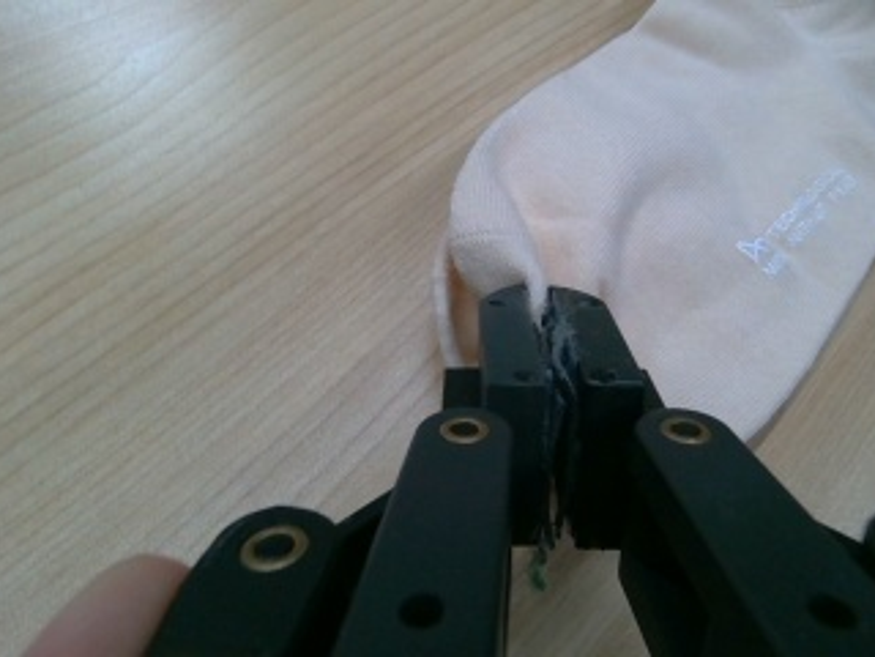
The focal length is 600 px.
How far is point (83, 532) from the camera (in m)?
0.104
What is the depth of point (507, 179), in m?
0.118
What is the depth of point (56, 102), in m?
0.147
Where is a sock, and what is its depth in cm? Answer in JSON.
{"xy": [693, 184], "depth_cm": 13.4}
